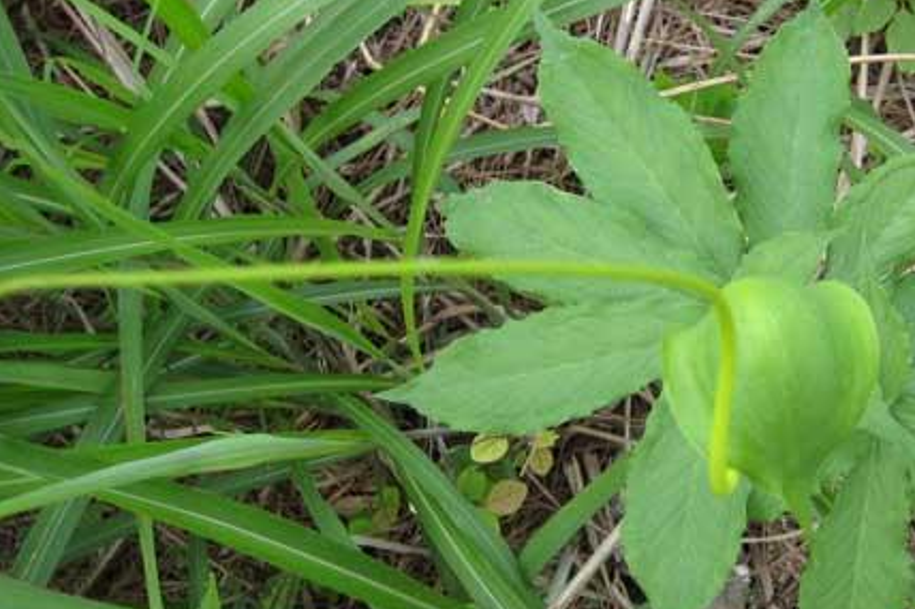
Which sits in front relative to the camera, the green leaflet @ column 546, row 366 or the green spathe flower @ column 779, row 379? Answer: the green spathe flower
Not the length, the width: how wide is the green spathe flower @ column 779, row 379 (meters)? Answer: 0.05 meters
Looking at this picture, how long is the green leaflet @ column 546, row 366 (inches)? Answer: 4 inches
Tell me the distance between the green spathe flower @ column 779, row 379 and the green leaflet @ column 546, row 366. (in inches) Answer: 5 inches
